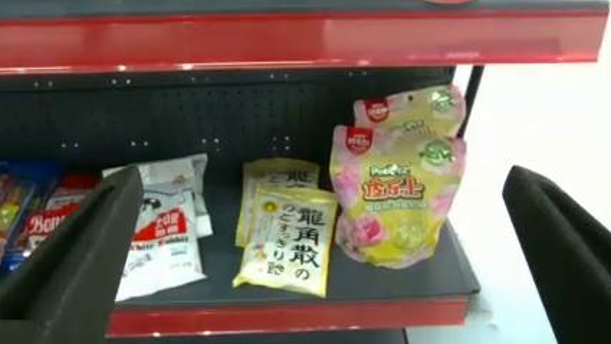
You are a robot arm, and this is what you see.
So how far away from us is the spot at column 466, row 215 in this picture (metres)? Format: JSON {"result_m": 1.48}
So how far away from us is the spot at column 519, row 321 in this picture (metres)? Format: JSON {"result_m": 1.23}
So how far away from us is the spot at column 489, row 173 in this picture (metres)? Format: JSON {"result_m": 1.62}
So how far away from us is the spot at column 12, row 136 in this picture (metres)? Format: JSON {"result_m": 0.79}
So how far away from us is the spot at column 275, row 255 in this picture (metres)? Format: JSON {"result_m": 0.68}
So how far away from us is the spot at column 250, row 179 in this picture (metres)? Format: JSON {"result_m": 0.80}
How far from the camera would you say the spot at column 513, row 281 is (metres)? Format: JSON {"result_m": 1.31}
distance from the spot at column 12, row 136 to the spot at column 275, row 255 (metres)? Format: JSON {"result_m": 0.50}
